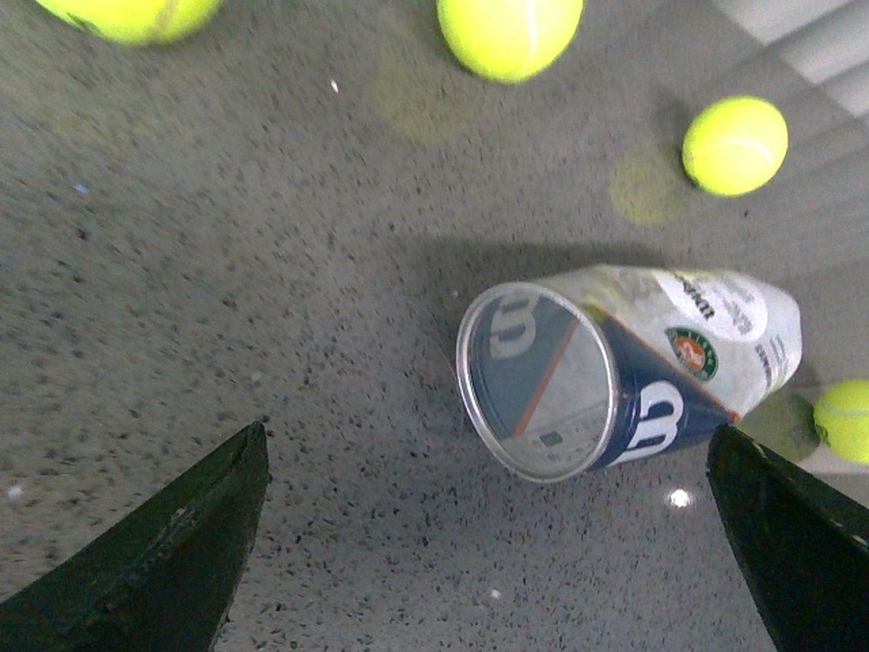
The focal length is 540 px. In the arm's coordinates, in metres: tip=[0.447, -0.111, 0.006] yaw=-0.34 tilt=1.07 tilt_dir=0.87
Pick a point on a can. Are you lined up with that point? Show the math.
Can: at (604, 366)
Where the gripper would land if lowered straight down: (290, 504)
Error right in the picture ≈ 0.074 m
Error up in the picture ≈ 0.042 m
Picture right, in the arm's axes = (cos(yaw), sin(yaw)) = (cos(-0.34), sin(-0.34)) = (0.943, -0.333)
Picture up, in the arm's axes = (-sin(yaw), cos(yaw)) = (0.333, 0.943)
Move = error right × picture right + error up × picture up = 0.074 × (0.943, -0.333) + 0.042 × (0.333, 0.943) = (0.084, 0.015) m
Target = tip + move = (0.447, -0.111) + (0.084, 0.015) = (0.531, -0.096) m
Length of the move = √(0.084² + 0.015²) = 0.085 m
Lined up (within 0.02 m)? 0.085 ≥ 0.02, so no
